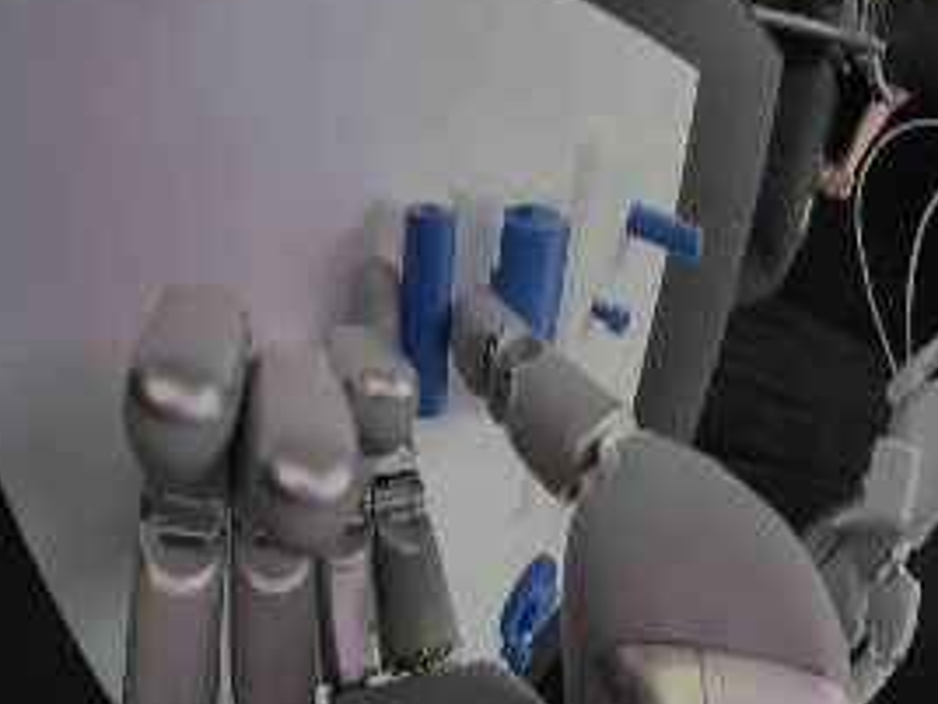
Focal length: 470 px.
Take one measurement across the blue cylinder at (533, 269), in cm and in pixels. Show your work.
Real span ~ 2.5 cm
Edges: (497, 264), (566, 275)
Apparent span = sqrt((566 - 497)**2 + (275 - 264)**2) = 70 px
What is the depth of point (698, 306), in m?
0.49
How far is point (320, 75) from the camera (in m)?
0.11
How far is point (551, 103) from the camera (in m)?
0.17
